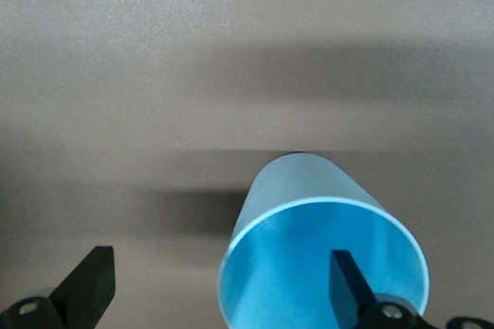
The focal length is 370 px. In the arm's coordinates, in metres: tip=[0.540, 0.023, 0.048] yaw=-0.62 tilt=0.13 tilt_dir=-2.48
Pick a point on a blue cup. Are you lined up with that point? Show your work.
Blue cup: at (263, 296)
Spot straight below the gripper: (222, 269)
Offset right in the image ≈ 0.018 m
Offset up in the image ≈ -0.014 m
Image right, in the arm's axes = (cos(yaw), sin(yaw)) = (cos(-0.62), sin(-0.62)) = (0.814, -0.581)
Image up, in the arm's axes = (-sin(yaw), cos(yaw)) = (0.581, 0.814)
Move = offset right × image right + offset up × image up = 0.018 × (0.814, -0.581) + (-0.014) × (0.581, 0.814) = (0.007, -0.022) m
New position = tip + move = (0.540, 0.023) + (0.007, -0.022) = (0.547, 0.001) m
Distance to move = √(0.007² + (-0.022)²) = 0.023 m
Lined up (within 0.02 m)? 0.023 ≥ 0.02, so no
